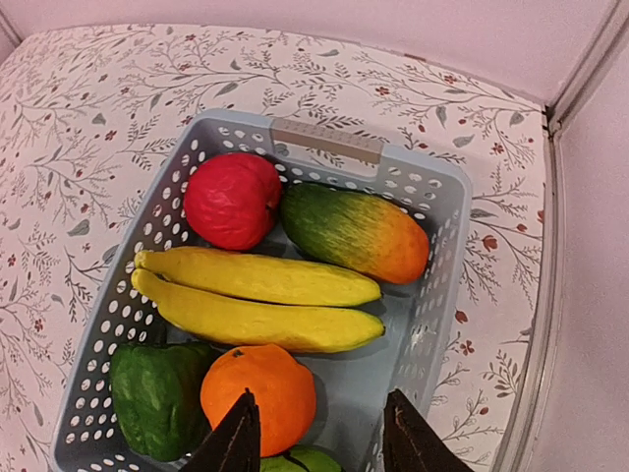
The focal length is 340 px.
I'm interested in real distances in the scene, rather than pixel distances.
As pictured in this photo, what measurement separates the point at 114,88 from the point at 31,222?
21.5 cm

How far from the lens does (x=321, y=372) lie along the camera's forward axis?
237mm

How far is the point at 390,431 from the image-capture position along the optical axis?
3.26 inches

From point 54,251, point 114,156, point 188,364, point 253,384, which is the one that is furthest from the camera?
point 114,156

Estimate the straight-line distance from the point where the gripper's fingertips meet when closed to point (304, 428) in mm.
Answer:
103

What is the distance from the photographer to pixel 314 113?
1.103 feet

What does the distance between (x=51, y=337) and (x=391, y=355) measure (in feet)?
1.06

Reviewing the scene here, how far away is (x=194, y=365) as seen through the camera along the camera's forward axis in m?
0.20

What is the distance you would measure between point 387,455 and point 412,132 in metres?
0.30

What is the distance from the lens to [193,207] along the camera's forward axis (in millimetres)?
226

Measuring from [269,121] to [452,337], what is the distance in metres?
0.22

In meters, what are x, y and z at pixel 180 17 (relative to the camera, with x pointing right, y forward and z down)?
(-0.220, 0.435, -0.351)

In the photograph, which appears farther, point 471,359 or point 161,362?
point 471,359

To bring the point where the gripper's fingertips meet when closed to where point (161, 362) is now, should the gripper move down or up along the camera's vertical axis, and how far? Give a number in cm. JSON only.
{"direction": "down", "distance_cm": 2.6}

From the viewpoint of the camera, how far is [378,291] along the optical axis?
0.22m

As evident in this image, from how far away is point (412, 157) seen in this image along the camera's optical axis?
8.27 inches

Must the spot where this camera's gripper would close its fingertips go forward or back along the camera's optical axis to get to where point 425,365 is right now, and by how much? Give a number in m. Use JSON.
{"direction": "forward", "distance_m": 0.077}

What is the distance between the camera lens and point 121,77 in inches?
15.39

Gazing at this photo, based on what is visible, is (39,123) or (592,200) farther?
(39,123)

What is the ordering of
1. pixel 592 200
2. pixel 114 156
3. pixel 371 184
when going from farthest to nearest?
pixel 114 156
pixel 592 200
pixel 371 184

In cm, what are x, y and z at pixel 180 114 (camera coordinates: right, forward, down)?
(-15.6, 34.8, -13.7)

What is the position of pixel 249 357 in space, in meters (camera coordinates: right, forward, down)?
(-0.039, 0.185, 0.073)

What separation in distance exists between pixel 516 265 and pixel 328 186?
0.18 metres

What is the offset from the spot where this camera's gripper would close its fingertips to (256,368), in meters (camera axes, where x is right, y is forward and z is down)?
(-0.035, 0.084, 0.024)

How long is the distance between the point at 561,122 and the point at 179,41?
0.55m

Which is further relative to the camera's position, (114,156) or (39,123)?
(39,123)

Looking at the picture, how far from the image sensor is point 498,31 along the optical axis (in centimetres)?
30.6
